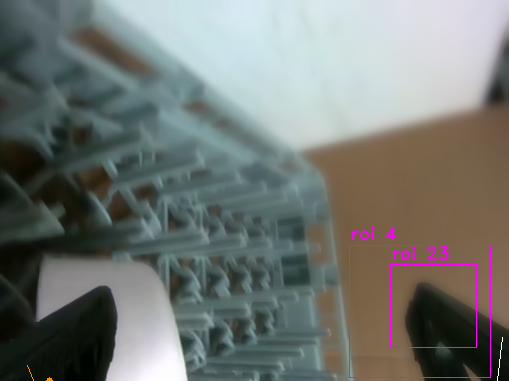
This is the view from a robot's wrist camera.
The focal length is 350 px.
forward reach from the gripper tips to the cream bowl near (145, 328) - 3.4 centimeters
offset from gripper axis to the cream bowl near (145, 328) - 4.6 centimeters to the left, 4.1 centimeters down
